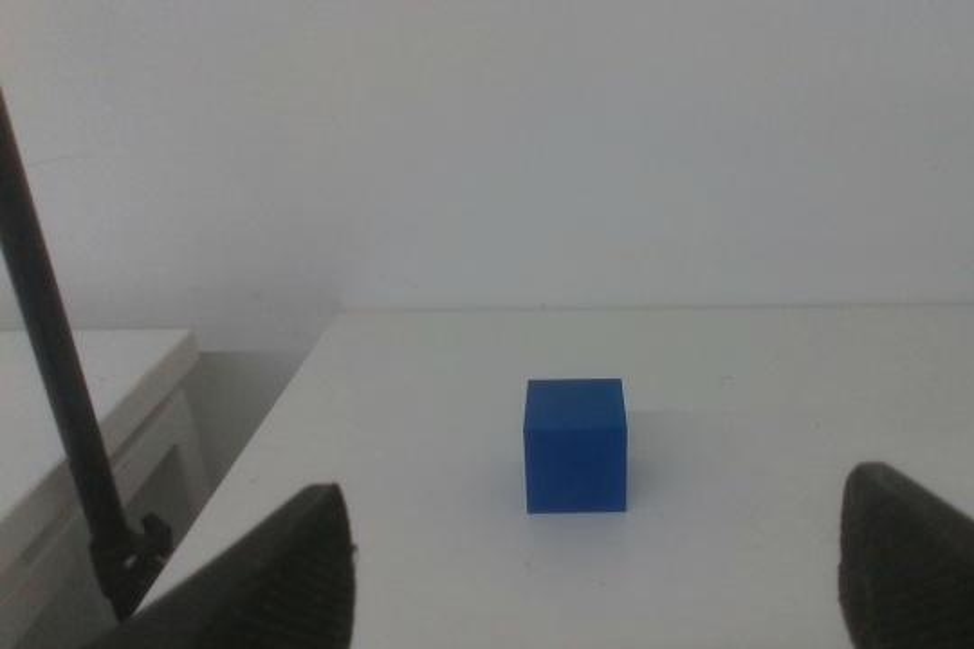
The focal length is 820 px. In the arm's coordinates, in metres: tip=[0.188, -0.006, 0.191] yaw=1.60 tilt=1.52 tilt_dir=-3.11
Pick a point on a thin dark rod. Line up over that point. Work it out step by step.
Thin dark rod: at (65, 361)
Going straight down, the gripper lands: below the image
Offset right in the image ~ -0.270 m
Offset up in the image ~ 0.287 m
Image right, in the arm's axes = (cos(yaw), sin(yaw)) = (cos(1.60), sin(1.60)) = (-0.029, 1.000)
Image up, in the arm's axes = (-sin(yaw), cos(yaw)) = (-1.000, -0.029)
Move = offset right * image right + offset up * image up = -0.270 * (-0.029, 1.000) + 0.287 * (-1.000, -0.029) = (-0.279, -0.278) m
Target = tip + move = (0.188, -0.006) + (-0.279, -0.278) = (-0.091, -0.284) m
Distance to move = sqrt((-0.279)**2 + (-0.278)**2) = 0.394 m
Lined up before moving (within 0.02 m)? 0.394 >= 0.02, so no
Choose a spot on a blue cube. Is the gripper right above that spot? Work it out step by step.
Blue cube: at (576, 444)
Going straight down, the gripper lands: below the image
Offset right in the image ~ -0.004 m
Offset up in the image ~ 0.246 m
Image right, in the arm's axes = (cos(yaw), sin(yaw)) = (cos(1.60), sin(1.60)) = (-0.029, 1.000)
Image up, in the arm's axes = (-sin(yaw), cos(yaw)) = (-1.000, -0.029)
Move = offset right * image right + offset up * image up = -0.004 * (-0.029, 1.000) + 0.246 * (-1.000, -0.029) = (-0.246, -0.011) m
Target = tip + move = (0.188, -0.006) + (-0.246, -0.011) = (-0.058, -0.017) m
Distance to move = sqrt((-0.246)**2 + (-0.011)**2) = 0.246 m
Lined up (within 0.02 m)? 0.246 >= 0.02, so no
